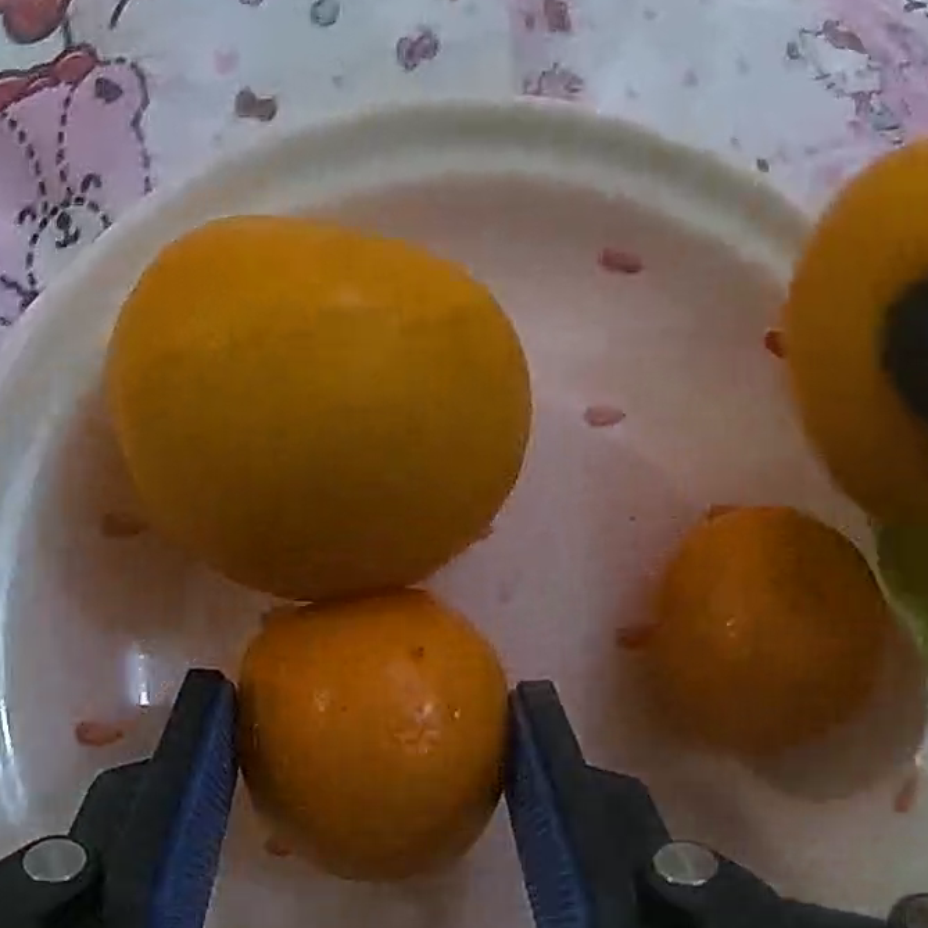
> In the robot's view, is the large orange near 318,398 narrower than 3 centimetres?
No.
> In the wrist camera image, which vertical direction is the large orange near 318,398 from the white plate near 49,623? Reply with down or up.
Up.
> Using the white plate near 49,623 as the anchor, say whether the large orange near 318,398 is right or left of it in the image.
Right.
